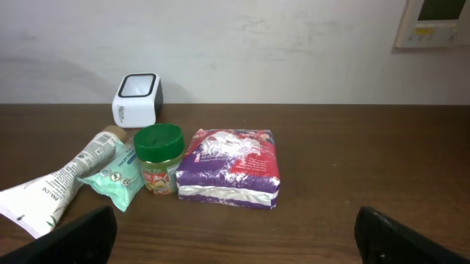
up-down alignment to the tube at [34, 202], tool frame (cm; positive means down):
12
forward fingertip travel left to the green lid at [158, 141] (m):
0.20
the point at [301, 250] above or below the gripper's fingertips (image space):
below
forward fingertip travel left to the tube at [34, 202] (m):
0.14
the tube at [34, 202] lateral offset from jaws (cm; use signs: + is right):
-23
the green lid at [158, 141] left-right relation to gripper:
left
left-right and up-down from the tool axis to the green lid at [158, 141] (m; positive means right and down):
(-0.10, 0.07)
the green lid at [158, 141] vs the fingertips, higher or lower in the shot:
higher
